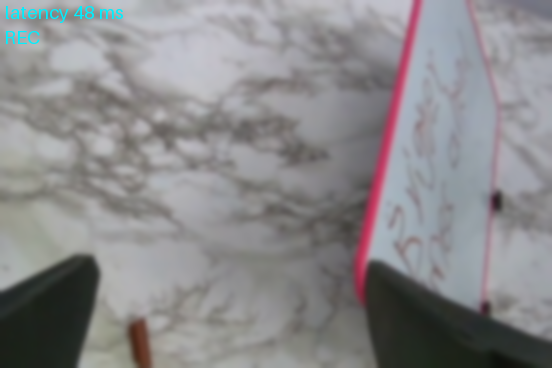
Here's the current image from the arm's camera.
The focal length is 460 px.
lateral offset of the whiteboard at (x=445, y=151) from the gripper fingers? Right 19.7 cm.
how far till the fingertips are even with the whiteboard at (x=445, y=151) Approx. 24.0 cm.
